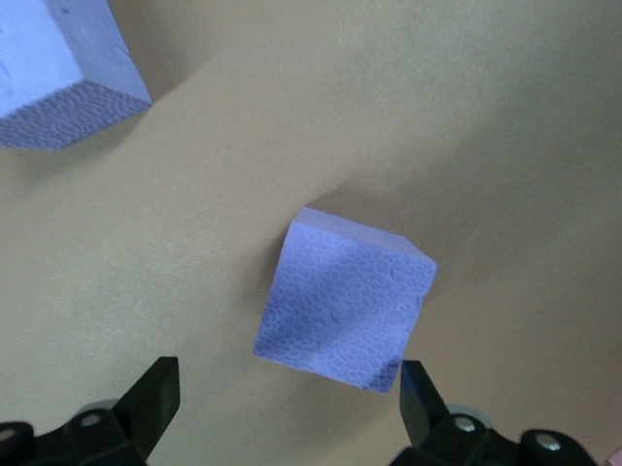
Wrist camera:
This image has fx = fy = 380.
Need to align with the tilted purple block at column 345, row 299: what's my horizontal and vertical correction? Answer: 2.3 cm right / 4.0 cm up
